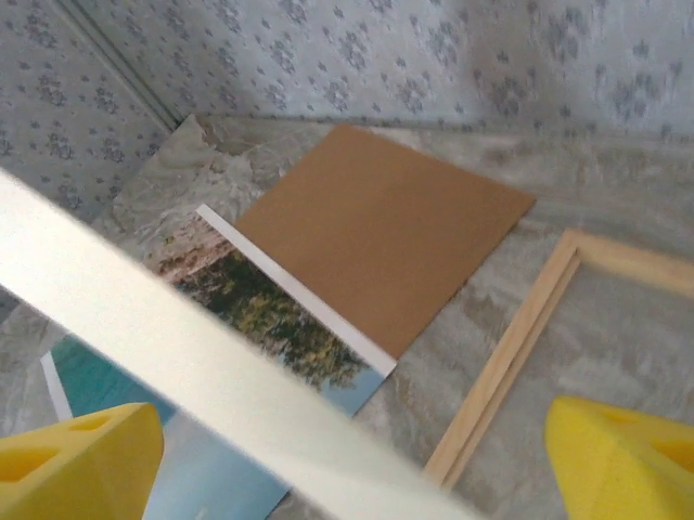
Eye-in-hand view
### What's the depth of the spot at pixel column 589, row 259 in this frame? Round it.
about 35 centimetres

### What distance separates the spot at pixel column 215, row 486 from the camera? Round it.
about 36 centimetres

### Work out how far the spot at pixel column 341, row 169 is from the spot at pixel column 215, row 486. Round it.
about 37 centimetres

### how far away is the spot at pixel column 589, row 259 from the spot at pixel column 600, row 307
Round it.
about 4 centimetres

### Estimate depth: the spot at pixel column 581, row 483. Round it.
about 8 centimetres

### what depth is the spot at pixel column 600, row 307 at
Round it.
about 33 centimetres

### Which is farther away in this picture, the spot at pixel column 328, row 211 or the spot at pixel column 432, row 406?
the spot at pixel column 328, row 211

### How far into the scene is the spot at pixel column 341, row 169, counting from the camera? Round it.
about 54 centimetres

